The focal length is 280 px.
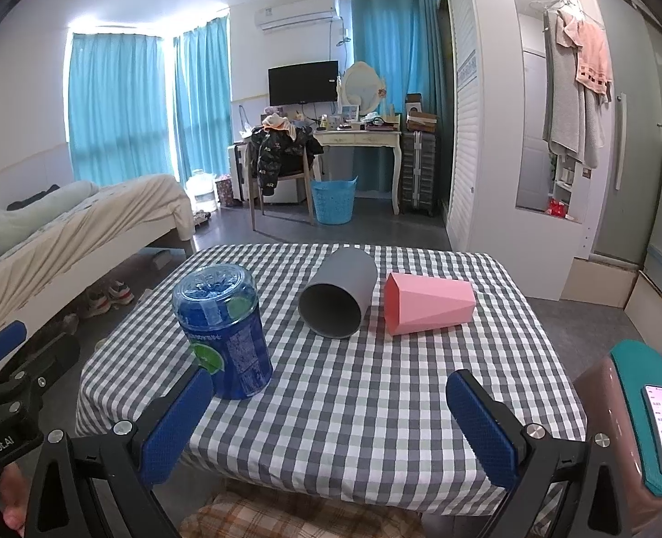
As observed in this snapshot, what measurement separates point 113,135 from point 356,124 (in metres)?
2.626

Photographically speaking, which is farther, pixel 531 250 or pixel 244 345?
pixel 531 250

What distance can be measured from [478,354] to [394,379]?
10.2cm

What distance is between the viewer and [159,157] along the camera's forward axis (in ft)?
9.534

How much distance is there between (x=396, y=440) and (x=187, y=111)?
4.021m

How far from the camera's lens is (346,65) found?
2.205 meters

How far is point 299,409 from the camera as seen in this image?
0.723 feet

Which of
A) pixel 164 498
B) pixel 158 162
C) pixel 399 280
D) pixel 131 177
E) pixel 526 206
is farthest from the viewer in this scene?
pixel 158 162

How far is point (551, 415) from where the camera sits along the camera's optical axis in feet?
0.585

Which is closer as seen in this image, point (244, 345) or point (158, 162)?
point (244, 345)

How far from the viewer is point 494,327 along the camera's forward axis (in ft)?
0.981

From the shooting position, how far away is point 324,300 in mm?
331

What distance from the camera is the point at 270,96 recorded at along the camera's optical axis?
249.1cm

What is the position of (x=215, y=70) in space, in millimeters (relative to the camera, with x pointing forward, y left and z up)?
(2593, 1392, 2456)

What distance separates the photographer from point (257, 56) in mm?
2353

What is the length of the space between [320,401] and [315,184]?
6.464 ft

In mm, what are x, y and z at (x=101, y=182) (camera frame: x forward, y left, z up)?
(2166, 2453, 980)

